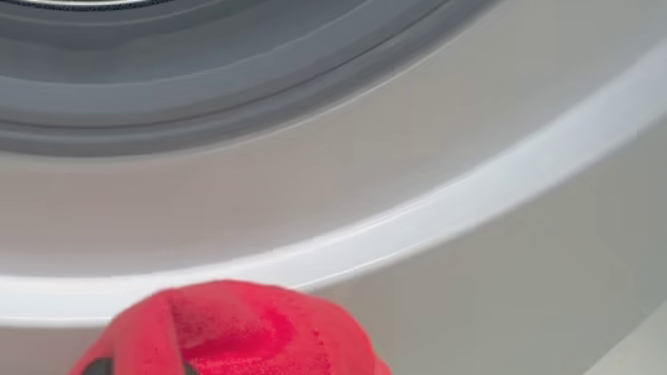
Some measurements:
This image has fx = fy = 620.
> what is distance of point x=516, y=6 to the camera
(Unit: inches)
9.3in
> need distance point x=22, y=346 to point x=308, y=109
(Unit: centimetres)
15.9cm
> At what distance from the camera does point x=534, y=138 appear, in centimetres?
27.5cm
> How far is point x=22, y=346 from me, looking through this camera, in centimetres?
24.9cm
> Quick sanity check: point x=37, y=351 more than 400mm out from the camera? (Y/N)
N
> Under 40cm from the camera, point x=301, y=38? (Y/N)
Y
